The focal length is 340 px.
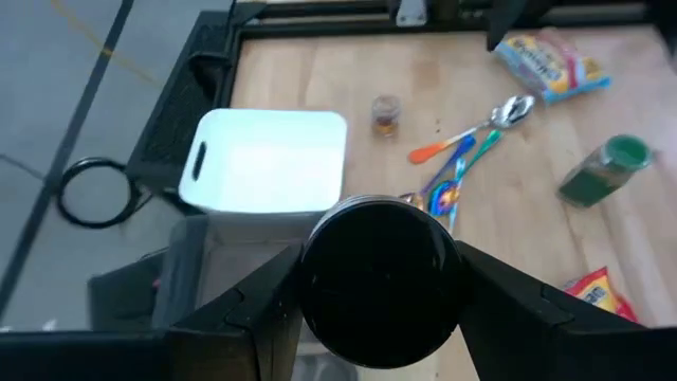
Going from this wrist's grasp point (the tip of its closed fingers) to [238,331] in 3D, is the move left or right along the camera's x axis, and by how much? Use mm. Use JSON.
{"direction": "left", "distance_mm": 27}

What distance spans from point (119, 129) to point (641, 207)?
190.8 centimetres

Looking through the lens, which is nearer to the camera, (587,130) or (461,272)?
(461,272)

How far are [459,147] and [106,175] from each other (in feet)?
4.996

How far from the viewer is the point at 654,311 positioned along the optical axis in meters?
0.397

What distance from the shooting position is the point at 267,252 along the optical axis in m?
0.453

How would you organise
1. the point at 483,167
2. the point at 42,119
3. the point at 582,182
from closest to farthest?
1. the point at 582,182
2. the point at 483,167
3. the point at 42,119

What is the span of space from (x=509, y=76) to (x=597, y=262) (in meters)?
0.309

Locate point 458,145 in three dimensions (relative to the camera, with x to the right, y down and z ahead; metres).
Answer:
(0.173, -0.071, 0.503)

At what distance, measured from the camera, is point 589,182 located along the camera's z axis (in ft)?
1.335

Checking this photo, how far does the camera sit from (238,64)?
60.0 centimetres

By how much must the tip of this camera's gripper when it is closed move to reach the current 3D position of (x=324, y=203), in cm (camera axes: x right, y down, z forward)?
(-3.0, -0.8, 29.7)

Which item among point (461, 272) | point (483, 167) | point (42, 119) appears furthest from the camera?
point (42, 119)

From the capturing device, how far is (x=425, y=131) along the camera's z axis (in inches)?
20.43

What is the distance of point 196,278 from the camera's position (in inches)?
16.99

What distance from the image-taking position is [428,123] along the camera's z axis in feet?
1.722

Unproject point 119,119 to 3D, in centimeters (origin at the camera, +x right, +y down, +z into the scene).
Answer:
(-108.4, -36.5, 165.7)

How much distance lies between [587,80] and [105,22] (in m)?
2.404

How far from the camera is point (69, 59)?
6.137 feet

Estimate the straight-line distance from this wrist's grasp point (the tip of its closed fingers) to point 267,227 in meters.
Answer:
0.357

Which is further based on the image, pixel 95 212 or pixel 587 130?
pixel 95 212

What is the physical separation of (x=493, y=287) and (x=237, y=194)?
445mm

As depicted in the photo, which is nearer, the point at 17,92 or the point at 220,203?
the point at 220,203

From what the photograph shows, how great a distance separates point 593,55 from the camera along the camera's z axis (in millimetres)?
562

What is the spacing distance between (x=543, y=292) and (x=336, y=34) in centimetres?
62.3

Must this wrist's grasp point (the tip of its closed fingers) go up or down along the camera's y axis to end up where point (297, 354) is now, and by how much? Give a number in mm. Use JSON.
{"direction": "down", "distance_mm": 169}

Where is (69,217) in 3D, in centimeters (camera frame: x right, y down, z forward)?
(-99.9, 8.6, 124.5)
